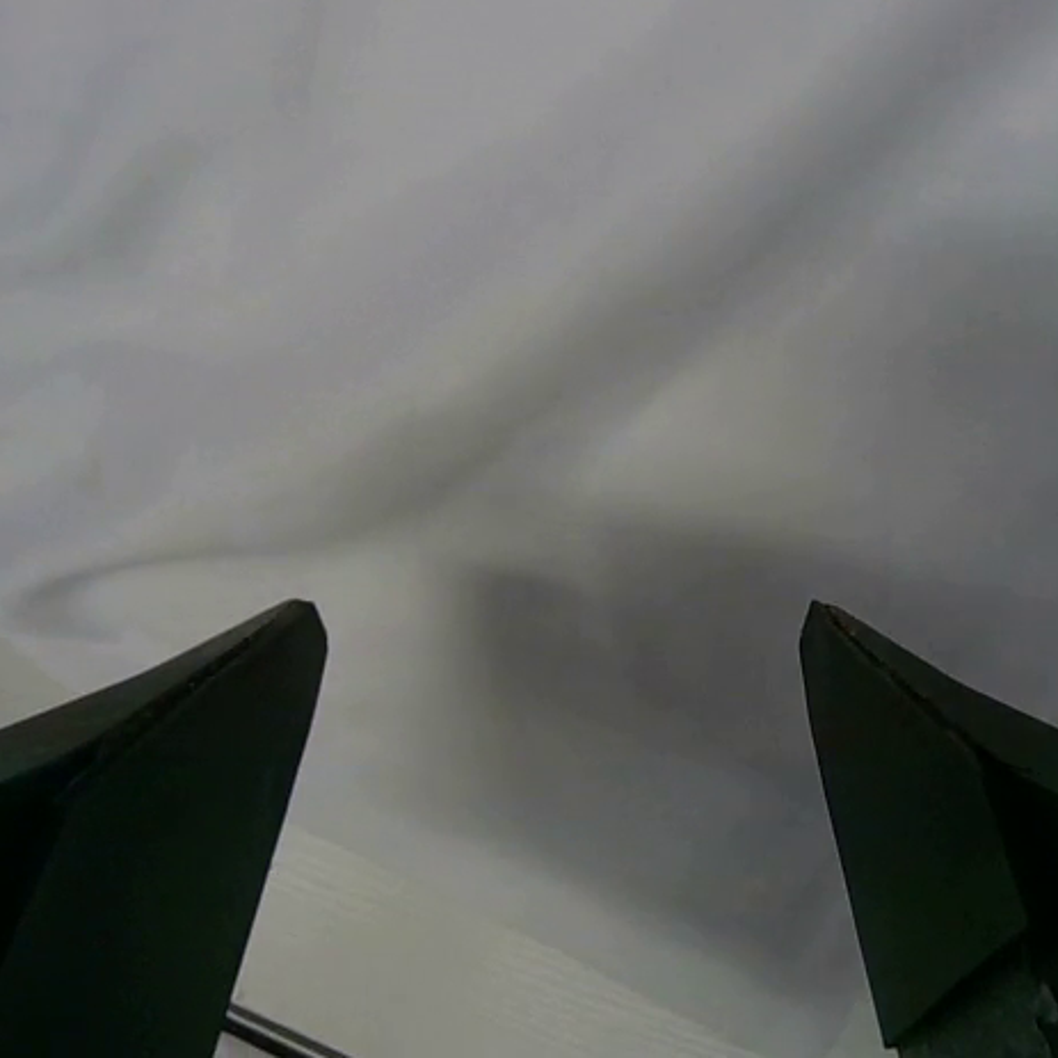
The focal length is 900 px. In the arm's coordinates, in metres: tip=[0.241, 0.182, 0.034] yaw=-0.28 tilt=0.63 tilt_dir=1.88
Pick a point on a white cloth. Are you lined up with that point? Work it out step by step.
White cloth: pixel (560, 321)
Spot straight below the gripper: (615, 565)
Gap right in the image ~ -0.010 m
Gap up in the image ~ 0.046 m
Image right, in the arm's axes = (cos(yaw), sin(yaw)) = (cos(-0.28), sin(-0.28)) = (0.961, -0.276)
Image up, in the arm's axes = (-sin(yaw), cos(yaw)) = (0.276, 0.961)
Move = gap right * image right + gap up * image up = -0.010 * (0.961, -0.276) + 0.046 * (0.276, 0.961) = (0.003, 0.047) m
New position = tip + move = (0.241, 0.182) + (0.003, 0.047) = (0.244, 0.229) m
Distance to move = sqrt(0.003**2 + 0.047**2) = 0.047 m
Lined up (within 0.02 m)? 0.047 >= 0.02, so no
